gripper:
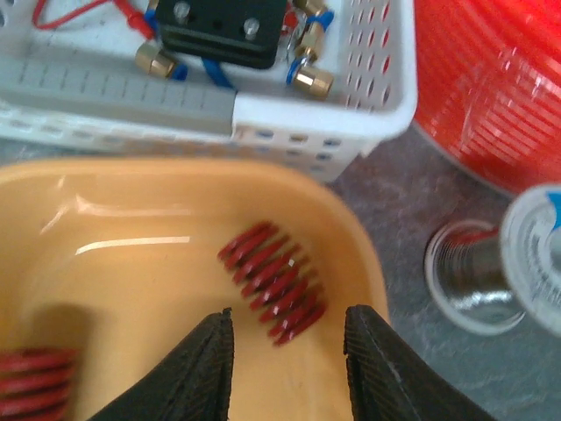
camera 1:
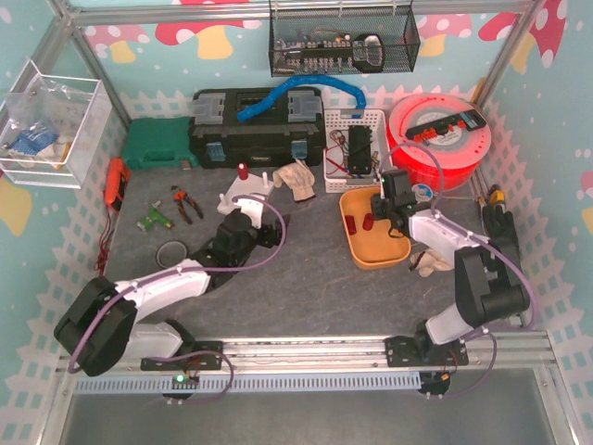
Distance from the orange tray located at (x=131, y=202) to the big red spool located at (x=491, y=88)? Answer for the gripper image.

roughly 17 centimeters

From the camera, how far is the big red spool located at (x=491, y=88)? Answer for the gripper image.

roughly 16 centimeters

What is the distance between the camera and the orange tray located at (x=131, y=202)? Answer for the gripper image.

roughly 14 centimeters

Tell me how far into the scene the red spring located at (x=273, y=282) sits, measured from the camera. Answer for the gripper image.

roughly 15 centimeters

